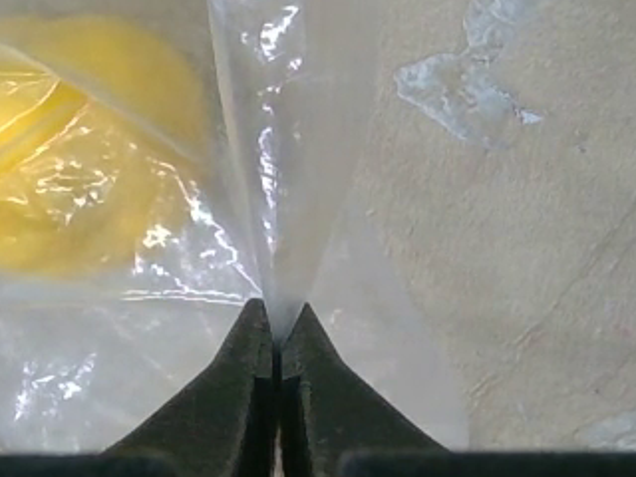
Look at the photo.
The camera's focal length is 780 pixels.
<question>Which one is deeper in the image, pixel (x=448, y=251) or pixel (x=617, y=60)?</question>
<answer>pixel (x=448, y=251)</answer>
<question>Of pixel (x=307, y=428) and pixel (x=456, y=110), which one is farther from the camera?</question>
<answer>pixel (x=456, y=110)</answer>
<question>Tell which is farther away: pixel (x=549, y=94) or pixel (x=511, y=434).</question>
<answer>pixel (x=511, y=434)</answer>
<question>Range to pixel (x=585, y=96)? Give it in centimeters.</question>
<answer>19.0</answer>
